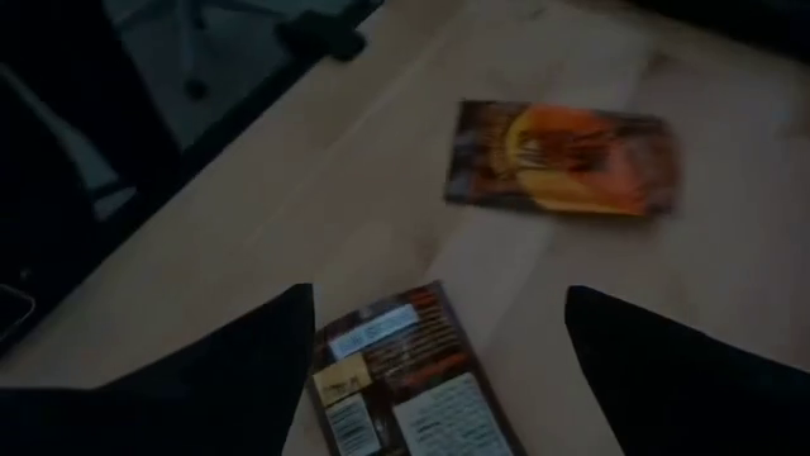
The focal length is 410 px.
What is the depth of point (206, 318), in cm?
20.9
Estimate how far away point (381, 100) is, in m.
0.279
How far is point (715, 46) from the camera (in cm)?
30.6
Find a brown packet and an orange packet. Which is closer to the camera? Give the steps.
Brown packet: pixel (405, 381), depth ≈ 18.2 cm
Orange packet: pixel (563, 157), depth ≈ 23.9 cm
Compare the depths: 18.2 < 23.9
Closer to the camera: brown packet
